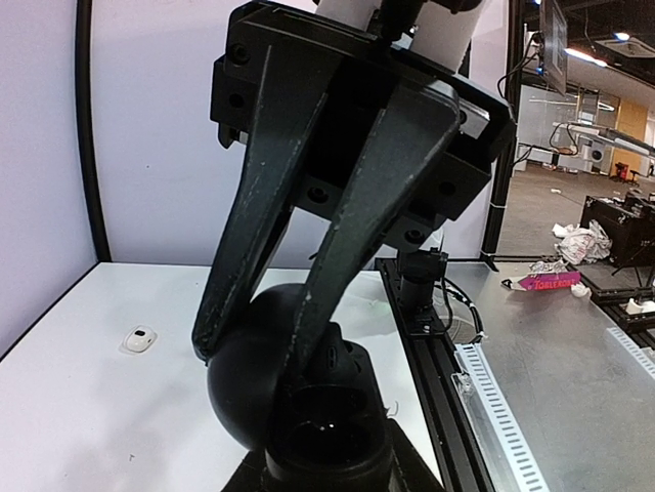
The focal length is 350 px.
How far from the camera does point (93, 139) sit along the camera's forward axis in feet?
2.409

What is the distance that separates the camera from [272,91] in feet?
0.254

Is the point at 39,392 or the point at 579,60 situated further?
the point at 579,60

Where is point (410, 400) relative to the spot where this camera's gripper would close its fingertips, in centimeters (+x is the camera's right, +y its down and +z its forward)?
(12.2, 15.4, 34.6)

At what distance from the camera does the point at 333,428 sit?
0.209 ft

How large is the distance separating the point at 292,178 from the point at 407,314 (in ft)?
1.915

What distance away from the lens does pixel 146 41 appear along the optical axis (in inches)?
25.25

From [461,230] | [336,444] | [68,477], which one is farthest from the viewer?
[461,230]

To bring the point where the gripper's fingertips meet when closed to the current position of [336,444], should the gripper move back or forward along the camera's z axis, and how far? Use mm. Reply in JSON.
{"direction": "back", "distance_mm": 31}

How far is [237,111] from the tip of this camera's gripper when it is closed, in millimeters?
115

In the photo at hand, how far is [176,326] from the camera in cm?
57.9

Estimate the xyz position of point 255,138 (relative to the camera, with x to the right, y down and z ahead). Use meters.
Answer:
(-0.014, -0.024, 0.073)

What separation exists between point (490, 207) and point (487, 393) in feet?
1.641

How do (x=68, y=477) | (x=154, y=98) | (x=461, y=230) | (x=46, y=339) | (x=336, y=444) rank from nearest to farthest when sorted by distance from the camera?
(x=336, y=444) < (x=68, y=477) < (x=46, y=339) < (x=154, y=98) < (x=461, y=230)

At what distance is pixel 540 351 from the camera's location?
509mm

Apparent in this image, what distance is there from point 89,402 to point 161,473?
0.562 ft

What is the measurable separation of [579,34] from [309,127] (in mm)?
5829

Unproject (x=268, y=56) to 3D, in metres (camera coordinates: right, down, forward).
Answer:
(-0.013, -0.048, 0.080)

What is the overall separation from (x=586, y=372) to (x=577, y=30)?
17.854ft

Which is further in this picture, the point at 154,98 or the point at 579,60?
the point at 579,60

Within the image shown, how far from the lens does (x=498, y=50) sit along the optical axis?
643 mm

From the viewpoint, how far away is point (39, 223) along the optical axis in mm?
590

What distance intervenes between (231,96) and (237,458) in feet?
1.251

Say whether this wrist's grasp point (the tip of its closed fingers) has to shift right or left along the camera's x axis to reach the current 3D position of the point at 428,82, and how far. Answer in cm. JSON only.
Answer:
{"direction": "right", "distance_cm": 2.7}

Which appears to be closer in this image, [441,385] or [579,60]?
[441,385]

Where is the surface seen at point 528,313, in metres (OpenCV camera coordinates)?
(0.421, 0.132, 0.616)

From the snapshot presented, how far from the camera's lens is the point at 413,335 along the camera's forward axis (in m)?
0.564
